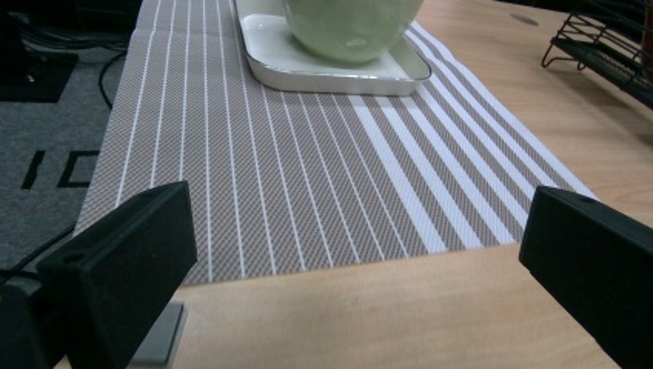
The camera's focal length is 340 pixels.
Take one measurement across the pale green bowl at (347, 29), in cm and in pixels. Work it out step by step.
Physical span ≈ 9.0 cm
Edges: (291, 31), (404, 31)
Span in the image = 404 - 291 = 113 px
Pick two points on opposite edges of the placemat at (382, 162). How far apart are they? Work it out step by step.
Physical span ≈ 31.0 cm
Edges: (108, 129), (585, 187)
Span in the image = sqrt((585 - 108)^2 + (187 - 129)^2) = 481 px
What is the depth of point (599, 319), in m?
0.069
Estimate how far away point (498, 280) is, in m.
0.163
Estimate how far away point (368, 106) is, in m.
0.251
